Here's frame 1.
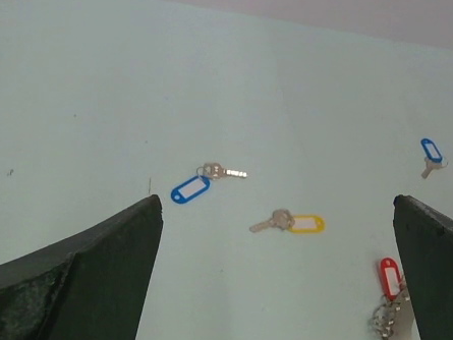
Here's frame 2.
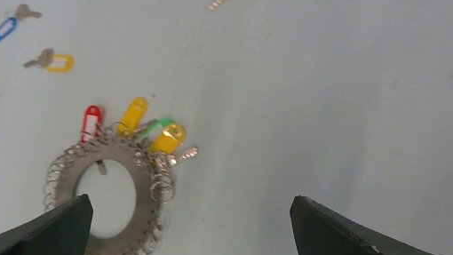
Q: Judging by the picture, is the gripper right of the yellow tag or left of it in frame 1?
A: Left.
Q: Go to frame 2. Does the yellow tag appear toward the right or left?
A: Left.
